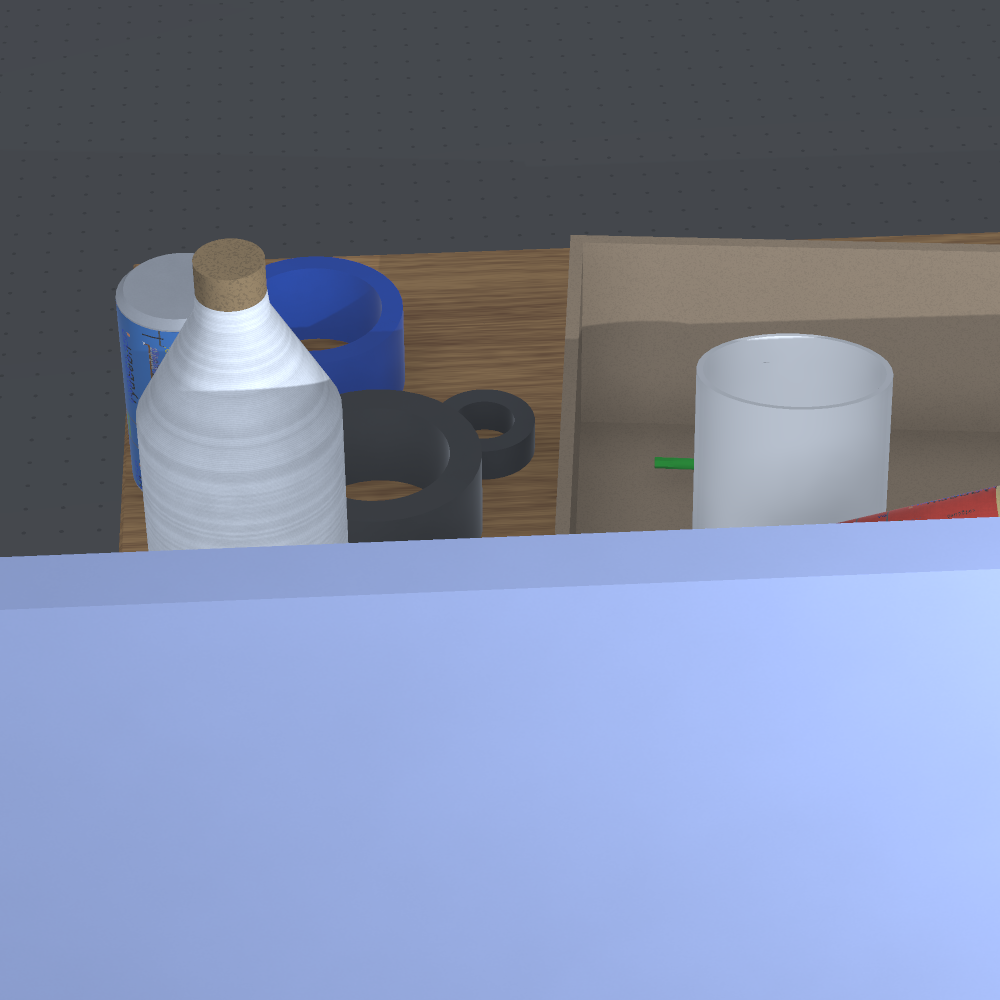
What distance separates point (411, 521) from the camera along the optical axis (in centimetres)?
163.3

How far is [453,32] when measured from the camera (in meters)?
3.495

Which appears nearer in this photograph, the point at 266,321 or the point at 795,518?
the point at 266,321

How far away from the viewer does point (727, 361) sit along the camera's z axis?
156.5 cm

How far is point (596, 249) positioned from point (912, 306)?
0.551 feet

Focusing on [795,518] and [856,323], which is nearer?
[795,518]

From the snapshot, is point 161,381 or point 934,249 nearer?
point 161,381

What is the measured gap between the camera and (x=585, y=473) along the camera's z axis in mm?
1729

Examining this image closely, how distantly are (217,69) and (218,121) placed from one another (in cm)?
10.1

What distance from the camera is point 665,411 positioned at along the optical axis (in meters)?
1.757

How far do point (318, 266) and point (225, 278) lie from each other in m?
0.464

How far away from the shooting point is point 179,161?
330.5 centimetres

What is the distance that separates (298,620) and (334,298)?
1.013 m

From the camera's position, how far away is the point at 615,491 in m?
1.717

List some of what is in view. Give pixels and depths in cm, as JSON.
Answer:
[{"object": "mug", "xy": [790, 444], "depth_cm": 149.9}]

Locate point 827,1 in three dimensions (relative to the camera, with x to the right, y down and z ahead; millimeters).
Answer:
(354, -539, 3541)

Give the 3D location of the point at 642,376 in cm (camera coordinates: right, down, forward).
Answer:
(7.6, -6.6, 174.2)

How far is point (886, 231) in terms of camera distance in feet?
10.507
